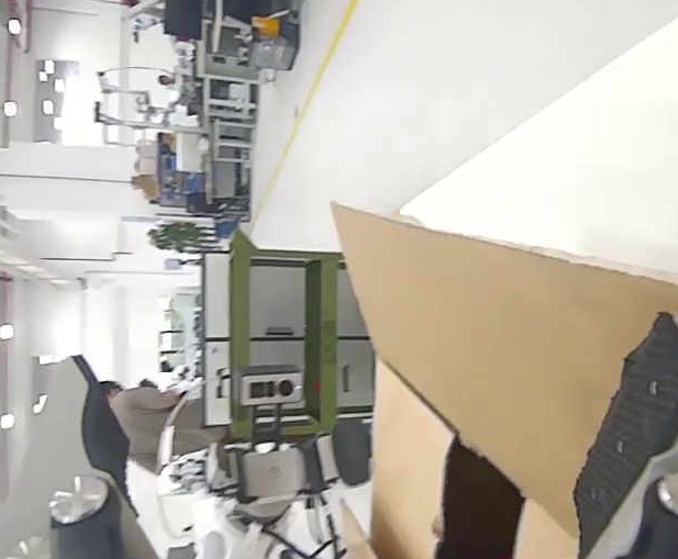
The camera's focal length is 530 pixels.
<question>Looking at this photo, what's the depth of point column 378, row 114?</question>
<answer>It's 8.9 ft away.</answer>
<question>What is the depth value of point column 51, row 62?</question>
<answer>Point column 51, row 62 sits about 20.6 ft away.</answer>
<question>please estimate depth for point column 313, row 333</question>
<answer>Around 6.1 ft.</answer>
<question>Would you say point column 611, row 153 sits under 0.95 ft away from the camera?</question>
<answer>no</answer>
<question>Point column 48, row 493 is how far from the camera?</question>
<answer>That's 0.3 ft.</answer>
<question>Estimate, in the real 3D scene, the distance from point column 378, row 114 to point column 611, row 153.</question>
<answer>About 8.1 ft.</answer>
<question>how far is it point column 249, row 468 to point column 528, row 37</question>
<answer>Roughly 5.0 ft.</answer>
